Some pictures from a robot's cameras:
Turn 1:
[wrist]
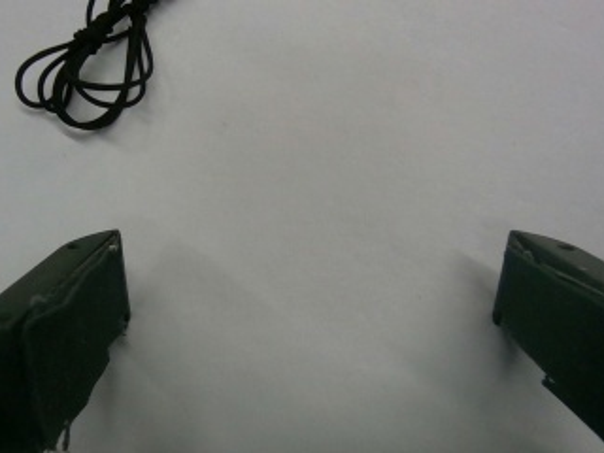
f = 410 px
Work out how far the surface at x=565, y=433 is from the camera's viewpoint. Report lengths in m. 0.091 metres
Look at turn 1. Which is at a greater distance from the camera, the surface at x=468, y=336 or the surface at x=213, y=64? the surface at x=213, y=64
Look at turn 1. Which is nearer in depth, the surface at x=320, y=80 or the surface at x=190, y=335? the surface at x=190, y=335
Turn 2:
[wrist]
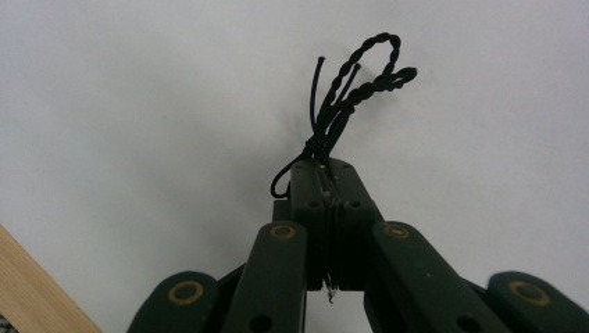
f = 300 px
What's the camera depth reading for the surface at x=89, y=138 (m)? 0.133 metres
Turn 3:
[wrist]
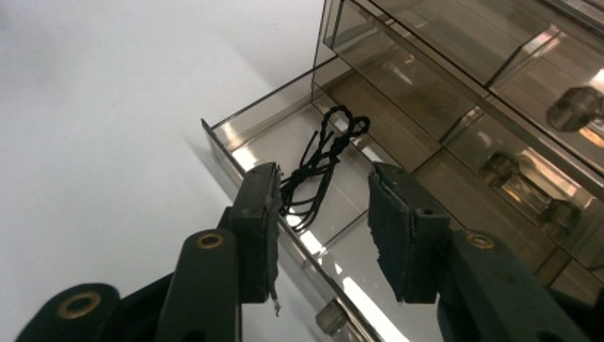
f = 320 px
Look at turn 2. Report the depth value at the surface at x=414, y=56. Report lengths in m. 0.125 metres
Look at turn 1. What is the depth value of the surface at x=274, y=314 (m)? 0.102 metres
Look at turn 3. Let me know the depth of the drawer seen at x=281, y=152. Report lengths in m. 0.178 metres
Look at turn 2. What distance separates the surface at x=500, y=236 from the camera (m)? 0.130 metres
